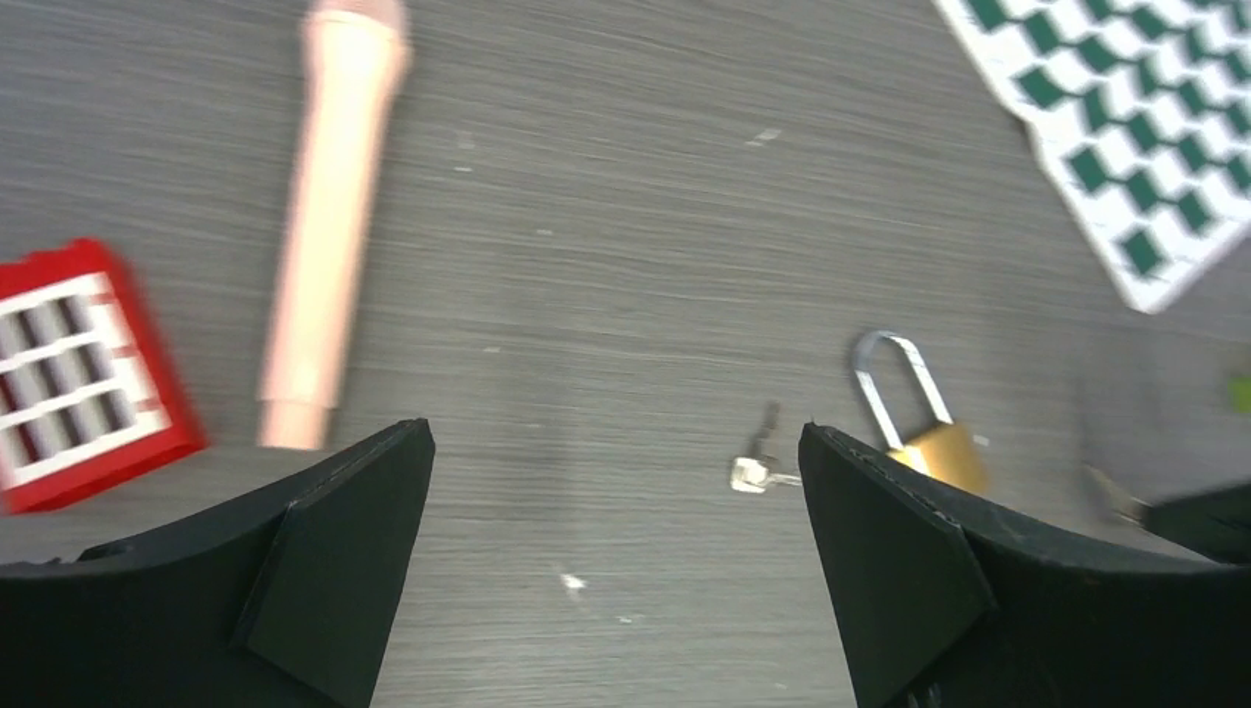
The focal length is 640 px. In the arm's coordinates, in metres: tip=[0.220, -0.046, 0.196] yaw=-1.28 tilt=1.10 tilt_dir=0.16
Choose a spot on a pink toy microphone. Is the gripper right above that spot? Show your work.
Pink toy microphone: pixel (357, 50)
Where the gripper would land: (527, 464)
Offset right in the picture ≈ -0.093 m
Offset up in the picture ≈ 0.193 m
Picture right, in the arm's axes = (cos(yaw), sin(yaw)) = (cos(-1.28), sin(-1.28)) = (0.287, -0.958)
Picture up, in the arm's axes = (-sin(yaw), cos(yaw)) = (0.958, 0.287)
Move = offset right × picture right + offset up × picture up = -0.093 × (0.287, -0.958) + 0.193 × (0.958, 0.287) = (0.158, 0.144) m
Target = tip + move = (0.220, -0.046) + (0.158, 0.144) = (0.378, 0.098) m
Distance to move = √(0.158² + 0.144²) = 0.214 m
Lined up (within 0.02 m)? 0.214 ≥ 0.02, so no
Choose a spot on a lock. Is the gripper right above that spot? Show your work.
Lock: pixel (940, 453)
Where the gripper would land: (527, 464)
Offset right in the picture ≈ 0.245 m
Offset up in the picture ≈ 0.008 m
Picture right, in the arm's axes = (cos(yaw), sin(yaw)) = (cos(-1.28), sin(-1.28)) = (0.287, -0.958)
Picture up, in the arm's axes = (-sin(yaw), cos(yaw)) = (0.958, 0.287)
Move = offset right × picture right + offset up × picture up = 0.245 × (0.287, -0.958) + 0.008 × (0.958, 0.287) = (0.078, -0.232) m
Target = tip + move = (0.220, -0.046) + (0.078, -0.232) = (0.298, -0.278) m
Distance to move = √(0.078² + (-0.232)²) = 0.245 m
Lined up (within 0.02 m)? 0.245 ≥ 0.02, so no
